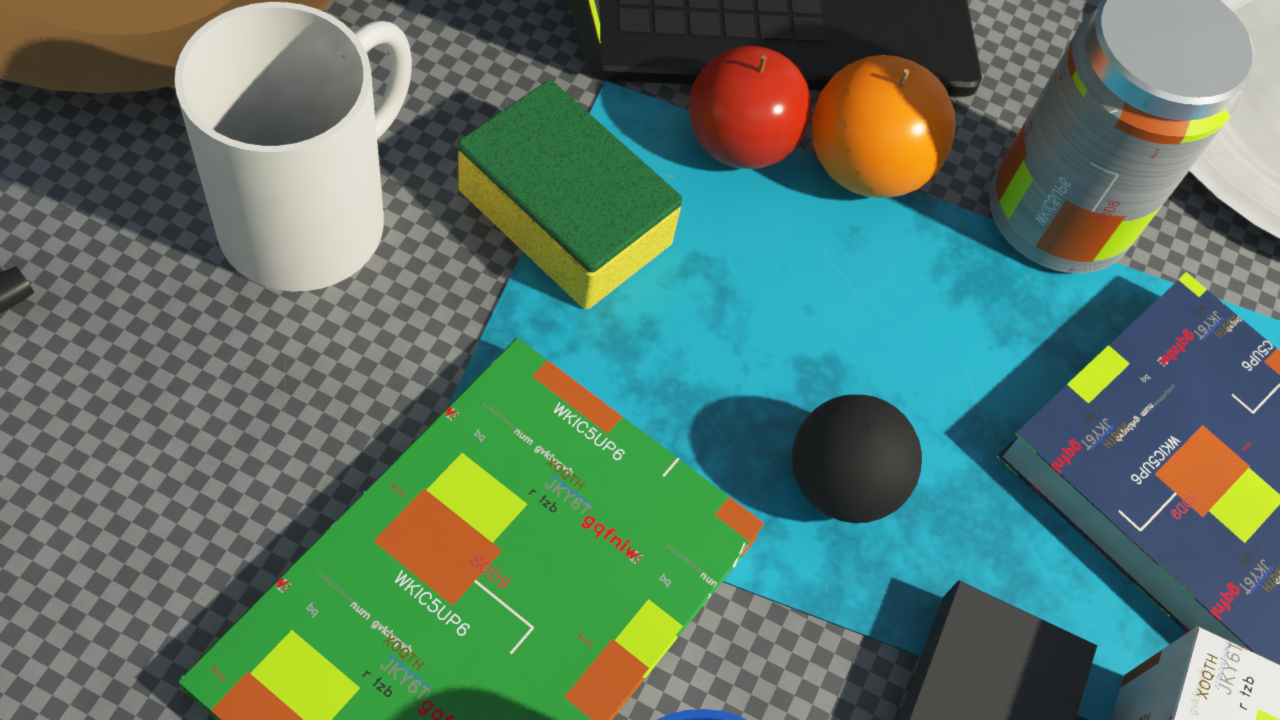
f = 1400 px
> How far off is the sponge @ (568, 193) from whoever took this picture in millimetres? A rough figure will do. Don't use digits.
Six hundred fifty-one millimetres.
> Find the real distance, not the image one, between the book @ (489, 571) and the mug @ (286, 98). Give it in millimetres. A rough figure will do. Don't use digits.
Two hundred forty-three millimetres.
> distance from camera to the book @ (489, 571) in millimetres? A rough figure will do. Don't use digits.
Five hundred eighty-four millimetres.
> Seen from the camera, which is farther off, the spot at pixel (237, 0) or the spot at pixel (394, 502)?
The spot at pixel (237, 0).
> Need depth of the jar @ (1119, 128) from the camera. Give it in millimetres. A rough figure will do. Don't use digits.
Six hundred ten millimetres.
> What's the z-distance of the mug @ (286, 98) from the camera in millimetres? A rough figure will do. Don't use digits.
Six hundred fifty-one millimetres.
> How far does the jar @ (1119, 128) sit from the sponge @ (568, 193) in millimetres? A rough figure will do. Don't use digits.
Two hundred forty-seven millimetres.
